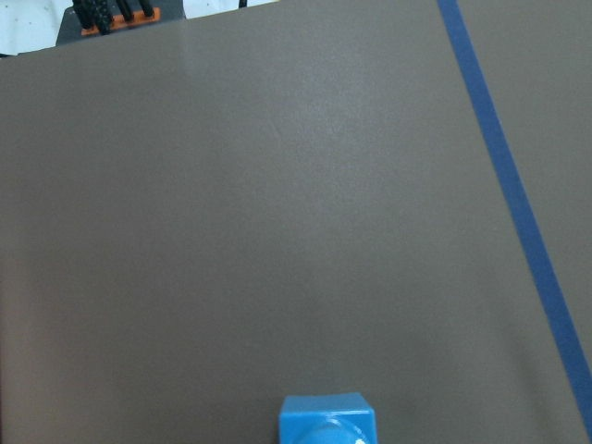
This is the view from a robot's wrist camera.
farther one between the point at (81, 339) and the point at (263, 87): The point at (263, 87)
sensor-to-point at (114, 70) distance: 8.6 inches
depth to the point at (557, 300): 7.2 inches
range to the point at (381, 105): 8.3 inches
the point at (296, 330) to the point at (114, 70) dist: 6.2 inches
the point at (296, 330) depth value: 7.2 inches
